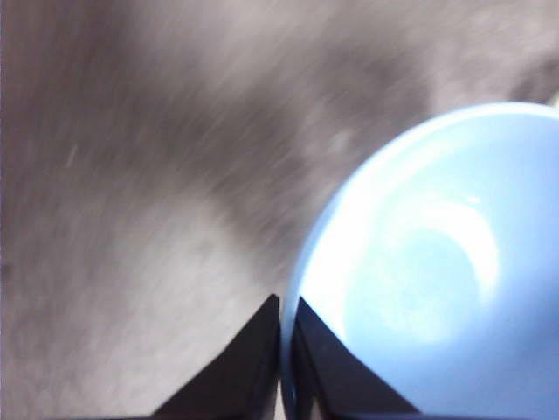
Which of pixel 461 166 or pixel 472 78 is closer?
pixel 461 166

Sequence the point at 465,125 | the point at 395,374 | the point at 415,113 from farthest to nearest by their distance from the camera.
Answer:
the point at 415,113 → the point at 395,374 → the point at 465,125

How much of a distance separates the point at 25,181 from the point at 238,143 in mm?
87

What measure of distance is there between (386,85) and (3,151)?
0.183 metres

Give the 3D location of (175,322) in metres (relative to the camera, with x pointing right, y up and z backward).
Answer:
(-0.050, -0.051, -0.181)

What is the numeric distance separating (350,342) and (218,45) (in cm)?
13.9

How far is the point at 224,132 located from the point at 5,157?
0.282ft

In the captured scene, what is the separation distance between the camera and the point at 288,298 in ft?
0.329

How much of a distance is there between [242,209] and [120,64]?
0.080 metres

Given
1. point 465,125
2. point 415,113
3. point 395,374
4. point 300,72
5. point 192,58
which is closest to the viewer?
point 465,125

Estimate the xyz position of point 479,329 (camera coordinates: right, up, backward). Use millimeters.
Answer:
(74, -45, -152)

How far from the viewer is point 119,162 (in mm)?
166

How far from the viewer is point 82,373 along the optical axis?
166 mm

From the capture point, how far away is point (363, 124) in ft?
0.707

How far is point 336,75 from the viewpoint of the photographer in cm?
20.7

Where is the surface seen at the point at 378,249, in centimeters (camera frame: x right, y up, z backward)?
(3.5, -1.5, -14.8)

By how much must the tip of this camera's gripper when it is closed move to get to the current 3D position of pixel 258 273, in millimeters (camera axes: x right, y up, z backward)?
(-14, -2, -73)

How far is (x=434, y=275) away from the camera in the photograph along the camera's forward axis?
0.498 feet

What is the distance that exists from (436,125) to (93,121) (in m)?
0.131

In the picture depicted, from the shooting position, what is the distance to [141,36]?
0.545 feet

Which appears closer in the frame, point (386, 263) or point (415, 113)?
point (386, 263)

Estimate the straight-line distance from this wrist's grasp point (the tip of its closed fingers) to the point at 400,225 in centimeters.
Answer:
5.4

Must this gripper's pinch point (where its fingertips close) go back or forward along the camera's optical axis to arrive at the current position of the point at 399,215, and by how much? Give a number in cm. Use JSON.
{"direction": "forward", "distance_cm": 2.2}

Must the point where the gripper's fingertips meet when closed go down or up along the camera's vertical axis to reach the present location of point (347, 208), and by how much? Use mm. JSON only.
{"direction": "up", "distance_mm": 30}

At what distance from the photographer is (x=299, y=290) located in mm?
101

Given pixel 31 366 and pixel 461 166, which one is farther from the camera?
pixel 31 366

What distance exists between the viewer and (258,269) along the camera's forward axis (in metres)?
0.196
